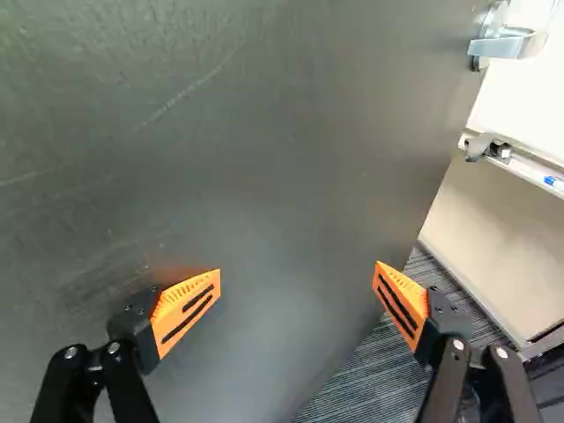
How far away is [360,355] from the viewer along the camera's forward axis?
2.881 ft

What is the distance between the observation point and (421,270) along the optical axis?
45.60 inches

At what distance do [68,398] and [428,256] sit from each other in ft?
4.774

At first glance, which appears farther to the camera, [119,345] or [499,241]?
[499,241]

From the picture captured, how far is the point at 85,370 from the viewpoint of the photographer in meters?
0.090

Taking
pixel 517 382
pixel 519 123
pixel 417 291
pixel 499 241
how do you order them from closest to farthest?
pixel 517 382 → pixel 417 291 → pixel 519 123 → pixel 499 241

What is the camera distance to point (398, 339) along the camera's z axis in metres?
0.922

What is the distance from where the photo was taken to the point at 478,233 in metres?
0.946

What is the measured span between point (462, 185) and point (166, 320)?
125.4 centimetres

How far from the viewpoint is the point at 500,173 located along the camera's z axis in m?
0.807

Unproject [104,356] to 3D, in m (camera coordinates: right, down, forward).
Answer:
(-0.088, 0.064, 0.097)

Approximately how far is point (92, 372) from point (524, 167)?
3.278 feet

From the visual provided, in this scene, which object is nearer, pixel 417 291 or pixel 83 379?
pixel 83 379

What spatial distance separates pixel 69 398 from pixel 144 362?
0.028 m

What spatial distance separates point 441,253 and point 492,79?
835mm

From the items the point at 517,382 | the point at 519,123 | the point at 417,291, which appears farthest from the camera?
the point at 519,123

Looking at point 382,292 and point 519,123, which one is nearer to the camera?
point 382,292

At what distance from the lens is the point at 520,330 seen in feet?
2.727

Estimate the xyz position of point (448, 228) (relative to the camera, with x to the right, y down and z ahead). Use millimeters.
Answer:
(838, 39, 1094)

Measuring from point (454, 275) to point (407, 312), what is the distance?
1.201m

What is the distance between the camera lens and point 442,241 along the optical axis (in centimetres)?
113.9

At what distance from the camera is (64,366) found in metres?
0.089

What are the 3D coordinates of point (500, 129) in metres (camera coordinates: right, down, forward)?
(0.711, -0.307, 0.689)
